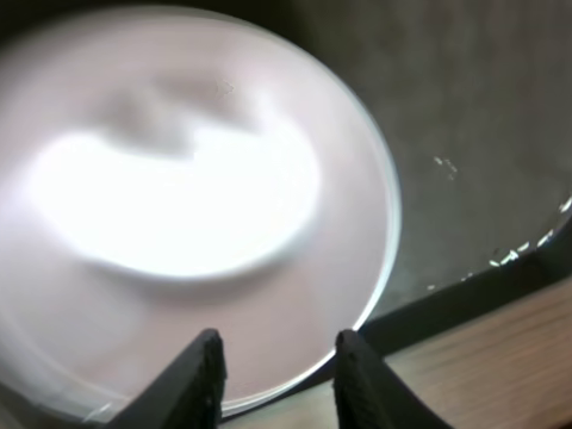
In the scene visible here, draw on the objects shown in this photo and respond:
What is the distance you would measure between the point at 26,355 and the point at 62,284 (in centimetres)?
3.9

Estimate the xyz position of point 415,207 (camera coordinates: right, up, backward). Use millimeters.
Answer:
(56, 3, -172)

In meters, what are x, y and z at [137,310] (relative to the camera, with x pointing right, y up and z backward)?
(-0.063, -0.040, -0.160)

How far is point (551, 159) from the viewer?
177 millimetres

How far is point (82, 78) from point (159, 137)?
0.030 metres

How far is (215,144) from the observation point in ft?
0.461

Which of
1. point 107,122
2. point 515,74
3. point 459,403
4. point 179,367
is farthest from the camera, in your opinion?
point 459,403

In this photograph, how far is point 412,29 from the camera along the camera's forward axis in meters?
0.142

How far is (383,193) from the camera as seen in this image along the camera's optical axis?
161mm

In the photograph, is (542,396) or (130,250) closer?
(130,250)

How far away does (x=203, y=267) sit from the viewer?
0.159 metres

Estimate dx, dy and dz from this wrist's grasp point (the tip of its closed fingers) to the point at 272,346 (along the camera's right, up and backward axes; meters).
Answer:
(-0.002, -0.022, -0.069)

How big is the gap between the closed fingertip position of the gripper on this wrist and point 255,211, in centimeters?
6.9

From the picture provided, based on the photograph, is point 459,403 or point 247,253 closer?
point 247,253

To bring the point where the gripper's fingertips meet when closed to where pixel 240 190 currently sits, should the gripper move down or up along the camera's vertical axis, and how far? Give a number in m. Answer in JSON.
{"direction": "up", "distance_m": 0.043}

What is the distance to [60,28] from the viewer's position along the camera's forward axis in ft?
0.389

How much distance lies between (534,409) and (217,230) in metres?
0.244

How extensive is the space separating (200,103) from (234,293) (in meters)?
0.079

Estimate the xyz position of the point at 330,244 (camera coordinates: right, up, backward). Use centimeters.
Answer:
(1.9, -1.3, -16.6)

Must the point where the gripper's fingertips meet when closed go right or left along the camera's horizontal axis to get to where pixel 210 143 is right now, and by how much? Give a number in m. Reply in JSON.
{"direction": "left", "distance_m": 0.023}

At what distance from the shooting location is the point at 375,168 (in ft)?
0.514

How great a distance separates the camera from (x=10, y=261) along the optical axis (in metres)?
0.142

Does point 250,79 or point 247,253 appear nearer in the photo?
point 250,79

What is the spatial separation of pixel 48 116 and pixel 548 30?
18.9cm

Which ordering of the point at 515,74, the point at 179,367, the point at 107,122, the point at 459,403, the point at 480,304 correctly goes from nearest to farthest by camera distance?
the point at 179,367, the point at 107,122, the point at 515,74, the point at 480,304, the point at 459,403

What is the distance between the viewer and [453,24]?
14.5cm

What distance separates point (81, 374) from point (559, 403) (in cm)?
28.9
